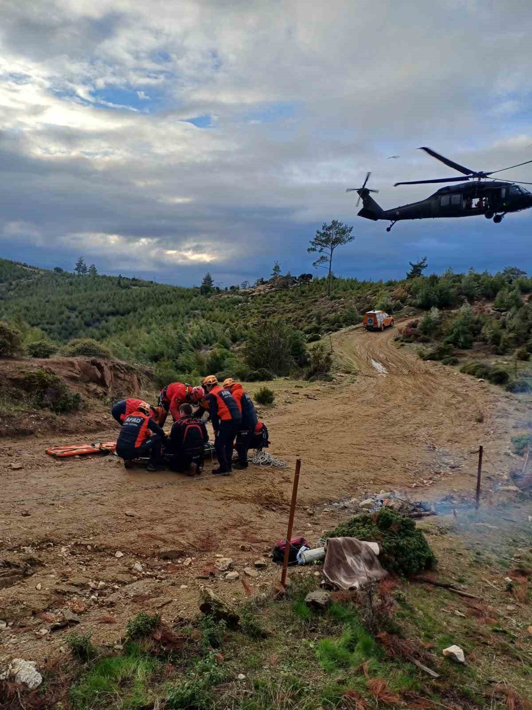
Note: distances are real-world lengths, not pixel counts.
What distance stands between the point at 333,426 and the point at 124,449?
24.4ft

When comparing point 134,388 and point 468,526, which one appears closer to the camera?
point 468,526

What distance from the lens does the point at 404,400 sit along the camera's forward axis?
2062 cm

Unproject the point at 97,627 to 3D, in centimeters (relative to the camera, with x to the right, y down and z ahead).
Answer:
(-157, 254, 473)

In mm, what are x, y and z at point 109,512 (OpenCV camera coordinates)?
(-2260, 2267, 7324)

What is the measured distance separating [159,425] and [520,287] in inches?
1567

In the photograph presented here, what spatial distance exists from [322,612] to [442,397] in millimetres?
17696

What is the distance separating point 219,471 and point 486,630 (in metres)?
5.24

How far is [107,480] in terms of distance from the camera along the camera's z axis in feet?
27.8

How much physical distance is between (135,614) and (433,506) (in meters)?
6.48

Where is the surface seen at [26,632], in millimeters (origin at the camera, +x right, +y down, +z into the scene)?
(-2138, 2479, 4539)

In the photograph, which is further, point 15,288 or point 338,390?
point 15,288

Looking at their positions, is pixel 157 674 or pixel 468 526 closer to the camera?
pixel 157 674

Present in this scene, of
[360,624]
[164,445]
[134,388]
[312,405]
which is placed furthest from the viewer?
[312,405]

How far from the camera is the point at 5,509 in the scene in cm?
691

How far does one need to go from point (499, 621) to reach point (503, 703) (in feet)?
5.31

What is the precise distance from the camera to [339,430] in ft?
47.4

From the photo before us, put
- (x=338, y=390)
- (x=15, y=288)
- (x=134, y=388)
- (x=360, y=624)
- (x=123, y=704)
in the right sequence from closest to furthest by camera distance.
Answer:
(x=123, y=704)
(x=360, y=624)
(x=134, y=388)
(x=338, y=390)
(x=15, y=288)

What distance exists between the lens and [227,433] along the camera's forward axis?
9539 millimetres

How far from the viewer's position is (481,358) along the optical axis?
2869cm

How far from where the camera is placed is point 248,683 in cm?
421

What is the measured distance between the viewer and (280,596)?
5672mm

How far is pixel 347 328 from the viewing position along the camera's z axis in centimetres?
4441
